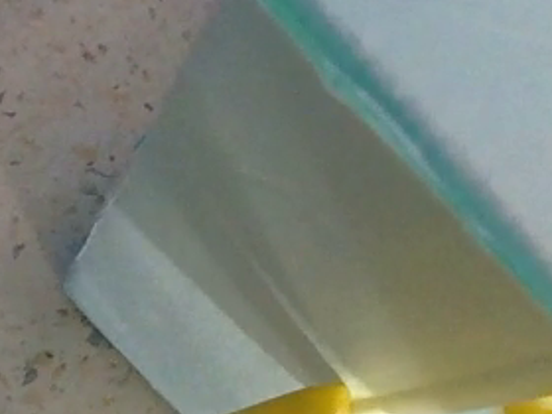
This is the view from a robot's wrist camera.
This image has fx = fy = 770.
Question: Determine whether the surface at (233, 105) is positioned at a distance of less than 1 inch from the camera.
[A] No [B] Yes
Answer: A

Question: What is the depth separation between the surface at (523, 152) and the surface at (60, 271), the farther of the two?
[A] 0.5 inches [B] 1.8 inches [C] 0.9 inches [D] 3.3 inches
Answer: D

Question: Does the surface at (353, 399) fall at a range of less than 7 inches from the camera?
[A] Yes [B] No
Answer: A

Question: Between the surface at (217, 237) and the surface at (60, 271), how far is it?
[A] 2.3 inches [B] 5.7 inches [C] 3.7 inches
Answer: A

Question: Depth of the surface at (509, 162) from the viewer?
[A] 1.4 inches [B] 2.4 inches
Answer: B

